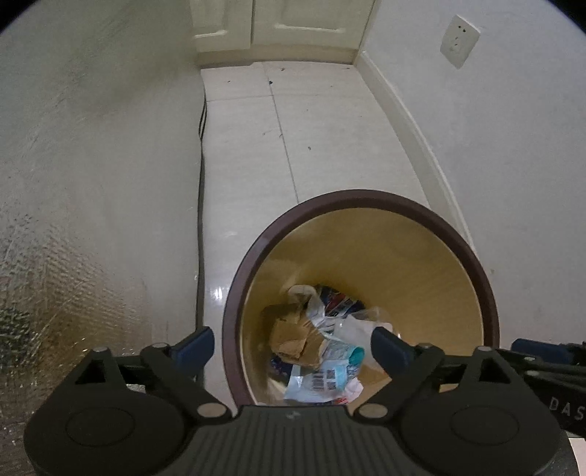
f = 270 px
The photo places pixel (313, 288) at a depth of 40 centimetres.
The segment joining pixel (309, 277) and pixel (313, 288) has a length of 2 centimetres.
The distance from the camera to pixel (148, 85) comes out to 23 centimetres.
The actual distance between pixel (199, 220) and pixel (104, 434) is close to 48 centimetres.
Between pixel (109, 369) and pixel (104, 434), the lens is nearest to pixel (104, 434).
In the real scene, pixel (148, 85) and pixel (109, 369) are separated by 31 centimetres, point to point.
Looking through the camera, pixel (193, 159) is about 45 centimetres away.
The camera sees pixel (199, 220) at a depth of 48 centimetres.
